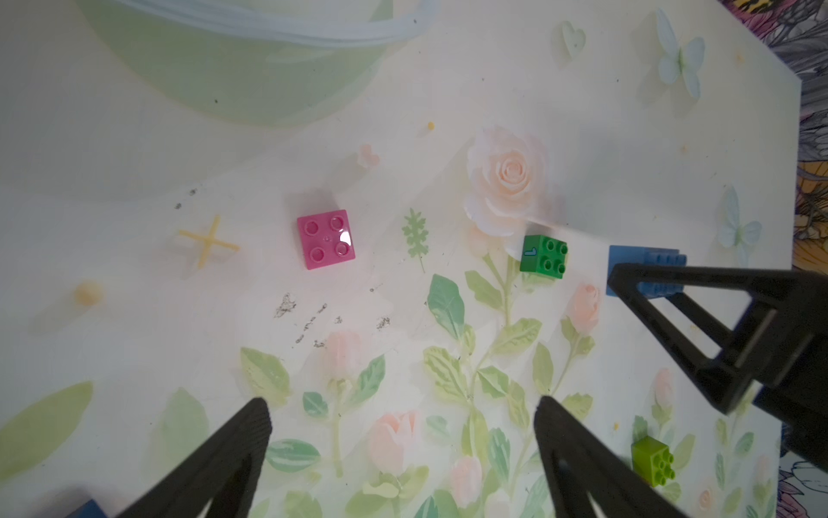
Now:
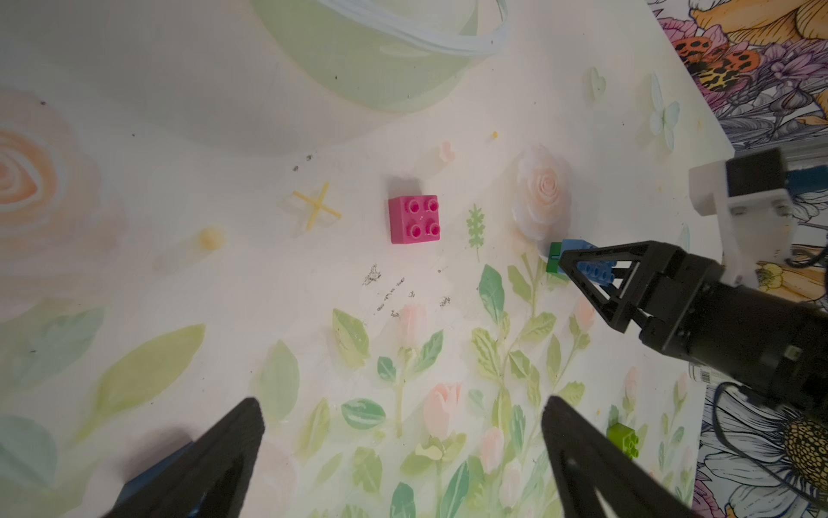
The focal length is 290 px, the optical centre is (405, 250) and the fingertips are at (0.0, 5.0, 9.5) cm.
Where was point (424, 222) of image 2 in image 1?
[329, 243]
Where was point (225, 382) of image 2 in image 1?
[122, 437]
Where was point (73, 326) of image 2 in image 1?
out of view
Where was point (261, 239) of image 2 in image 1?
[148, 285]
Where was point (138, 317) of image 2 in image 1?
[20, 381]
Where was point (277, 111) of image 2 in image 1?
[151, 150]
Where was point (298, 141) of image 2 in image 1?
[178, 176]
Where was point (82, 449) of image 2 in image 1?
out of view
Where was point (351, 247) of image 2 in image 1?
[256, 279]
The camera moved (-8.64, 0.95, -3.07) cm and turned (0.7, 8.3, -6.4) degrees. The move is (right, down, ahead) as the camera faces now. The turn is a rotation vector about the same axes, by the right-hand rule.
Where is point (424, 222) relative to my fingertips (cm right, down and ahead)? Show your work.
In image 1: (329, 243)
Lens distortion: small
Without the rotation = (329, 243) rotated by (-0.7, -8.3, 6.4) degrees = (283, 235)
Shift in x = 283 − 424 = -141 px
Pixels from centre = 283 − 405 = -122 px
Depth = (focal length × move right − pixels from centre × move ahead) / shift = (290 × (-8.64) − (-122) × (-3.07)) / (-141) = (-2505.6 − 374.54) / (-141) = -2880.14 / (-141) = 20.4 cm
Right of the camera ≈ 1.3 cm
Down from the camera ≈ -1.8 cm
From the fingertips = (right, down, depth) − fingertips = (1.3, -1.8, 20.4) − (0.0, 5.0, 9.5) = (1.3, -6.8, 10.9) cm
Between the fingers? no
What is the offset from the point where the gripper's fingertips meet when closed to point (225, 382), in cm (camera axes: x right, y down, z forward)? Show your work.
In image 1: (122, 437)
Lens distortion: small
Without the rotation = (122, 437) rotated by (-0.7, -8.3, 6.4) degrees = (-2, 436)
Shift in x = -2 − 225 = -227 px
Pixels from centre = -2 − 405 = -407 px
Depth = (focal length × move right − pixels from centre × move ahead) / shift = (290 × (-8.64) − (-407) × (-3.07)) / (-227) = (-2505.6 − 1249.49) / (-227) = -3755.09 / (-227) = 16.5 cm
Right of the camera ≈ -10.1 cm
Down from the camera ≈ 7.0 cm
From the fingertips = (right, down, depth) − fingertips = (-10.1, 7.0, 16.5) − (0.0, 5.0, 9.5) = (-10.1, 2.0, 7.0) cm
Between the fingers? no
